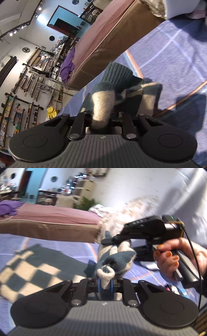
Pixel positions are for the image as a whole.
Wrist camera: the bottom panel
Query: The blue patterned bed cover seen at (54, 245) is how far from the camera? Answer in cm.
Result: Roughly 38cm from the viewpoint.
Query: Which one is farther, camera-wise: the spot at (164, 323) or the spot at (44, 202)?
Result: the spot at (44, 202)
Query: Could you check which is nearer to the camera, the spot at (108, 199) or the spot at (82, 288)?
Result: The spot at (82, 288), by the look of it.
Query: please estimate depth for the spot at (27, 282)
Answer in cm.
Result: The spot at (27, 282) sits about 17cm away.
Query: How far does the camera sit from the spot at (148, 187)? Answer in cm.
Result: It's 116cm away.
Query: Estimate how far from the lens the spot at (100, 195) is. Answer in cm.
Result: Somewhere near 193cm.
Query: Estimate the real-world distance between the spot at (44, 202) and the blue patterned bed cover seen at (54, 245). Answer in cm.
Result: It's about 438cm.
